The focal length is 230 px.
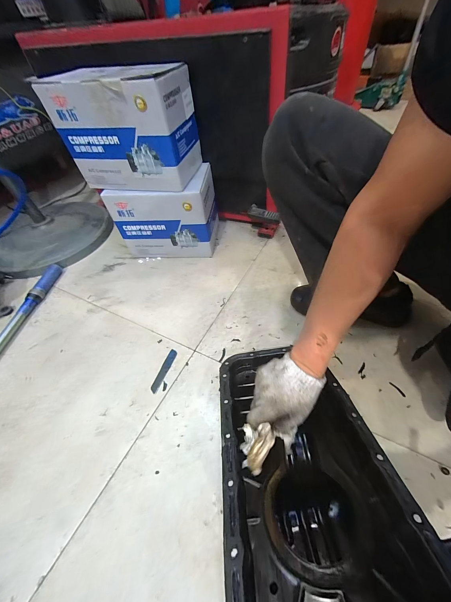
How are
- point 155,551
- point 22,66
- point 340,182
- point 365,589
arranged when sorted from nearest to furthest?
point 365,589 → point 340,182 → point 155,551 → point 22,66

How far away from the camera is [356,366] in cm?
48.5

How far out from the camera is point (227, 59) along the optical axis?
20.57 inches

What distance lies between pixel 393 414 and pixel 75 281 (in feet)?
2.961

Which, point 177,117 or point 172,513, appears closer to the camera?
point 172,513

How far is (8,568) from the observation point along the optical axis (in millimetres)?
373

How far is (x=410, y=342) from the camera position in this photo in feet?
1.646

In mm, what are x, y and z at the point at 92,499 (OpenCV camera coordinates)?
(-218, 329, 406)

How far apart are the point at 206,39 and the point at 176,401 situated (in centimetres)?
79.7

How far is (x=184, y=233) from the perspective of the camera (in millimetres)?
701

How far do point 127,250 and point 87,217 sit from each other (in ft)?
0.745

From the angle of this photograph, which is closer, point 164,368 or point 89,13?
point 164,368

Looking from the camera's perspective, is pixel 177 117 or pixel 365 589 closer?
pixel 365 589

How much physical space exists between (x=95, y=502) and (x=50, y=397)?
24.2cm

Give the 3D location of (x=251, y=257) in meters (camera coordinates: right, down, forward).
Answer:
(0.090, -0.143, 0.748)

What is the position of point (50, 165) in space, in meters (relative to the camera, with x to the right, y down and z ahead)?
(-0.979, -0.762, 1.357)

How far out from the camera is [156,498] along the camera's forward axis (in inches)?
15.52

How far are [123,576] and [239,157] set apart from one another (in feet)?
3.064

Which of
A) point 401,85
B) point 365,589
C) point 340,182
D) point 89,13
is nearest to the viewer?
point 365,589

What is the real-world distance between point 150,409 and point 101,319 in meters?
0.297

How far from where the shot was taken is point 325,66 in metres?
0.550

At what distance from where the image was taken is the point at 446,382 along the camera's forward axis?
42.6cm

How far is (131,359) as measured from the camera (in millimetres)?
567
